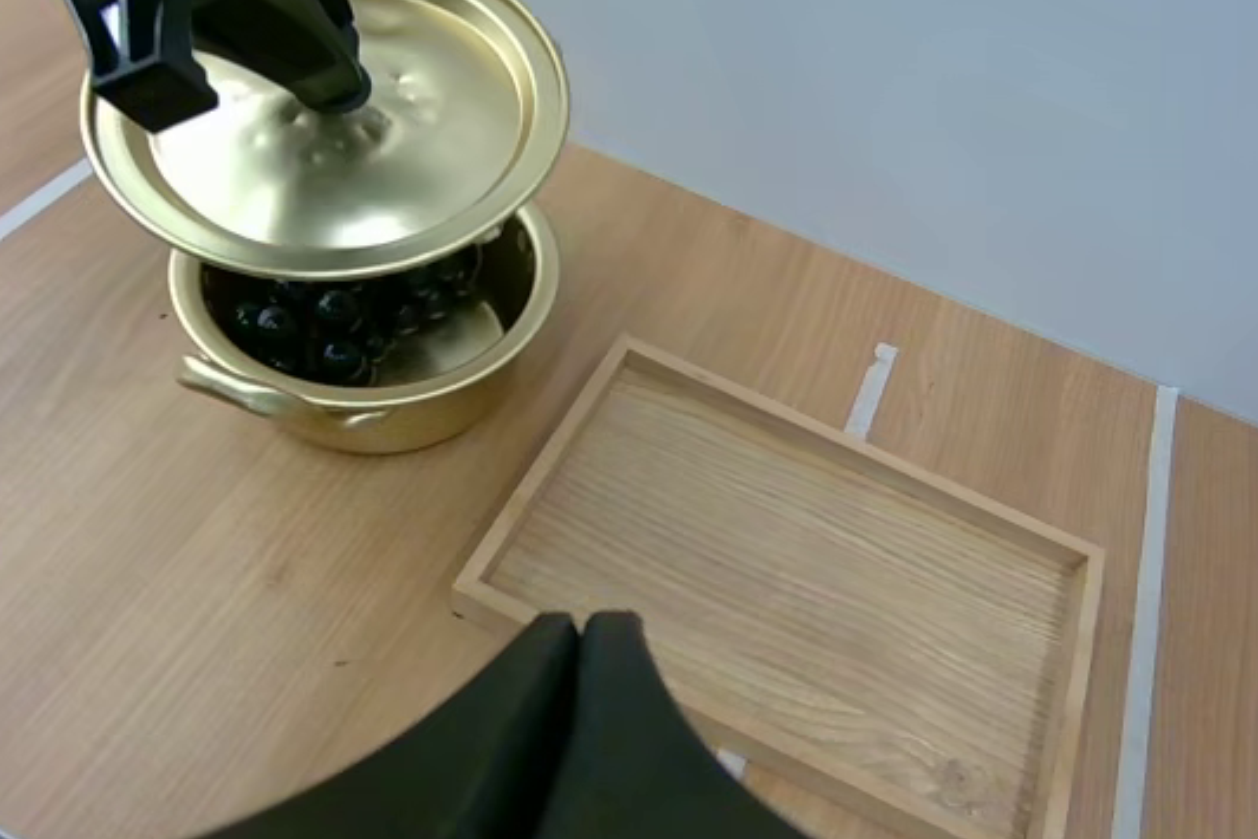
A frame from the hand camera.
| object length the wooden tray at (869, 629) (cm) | 25.8 |
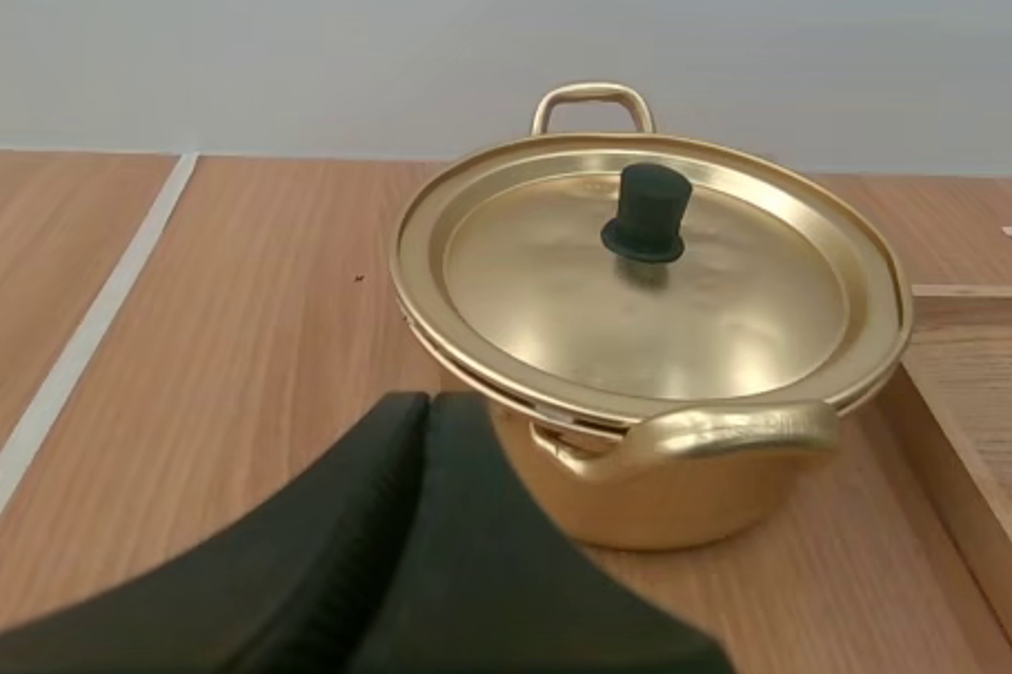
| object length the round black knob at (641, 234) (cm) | 3.1 |
